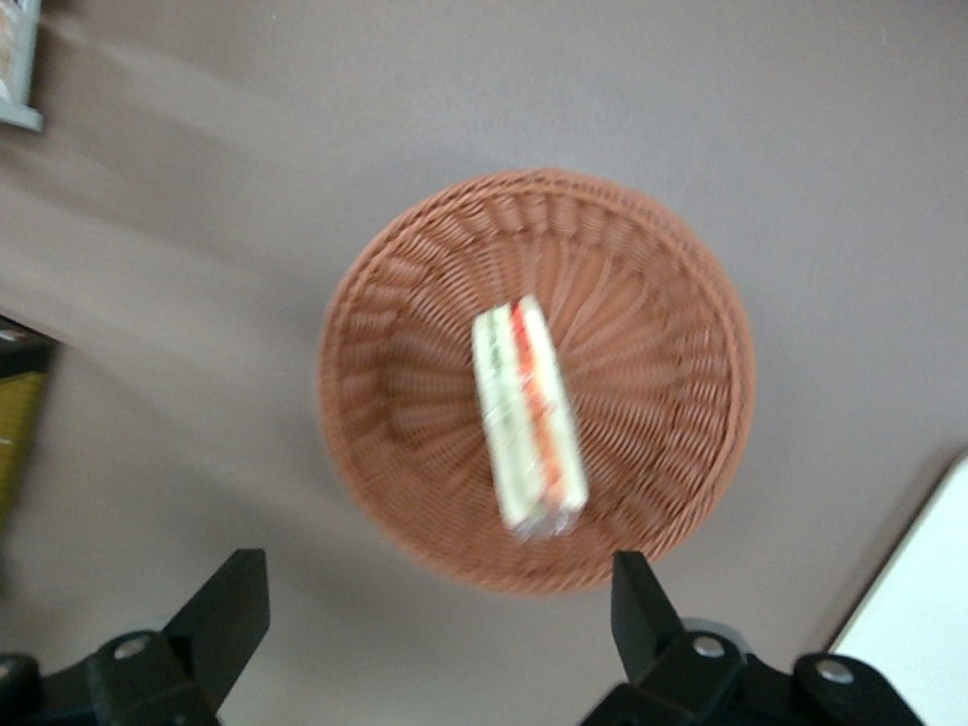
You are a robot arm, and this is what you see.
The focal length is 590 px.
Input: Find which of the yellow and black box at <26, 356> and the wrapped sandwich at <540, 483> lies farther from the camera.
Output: yellow and black box
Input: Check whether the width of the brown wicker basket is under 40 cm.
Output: yes
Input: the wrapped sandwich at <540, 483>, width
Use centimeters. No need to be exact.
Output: 5
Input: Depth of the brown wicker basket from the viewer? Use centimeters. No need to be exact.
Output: 42
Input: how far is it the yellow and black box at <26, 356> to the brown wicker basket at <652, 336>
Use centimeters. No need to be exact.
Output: 46
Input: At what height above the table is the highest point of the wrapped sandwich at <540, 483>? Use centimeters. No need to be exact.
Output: 13
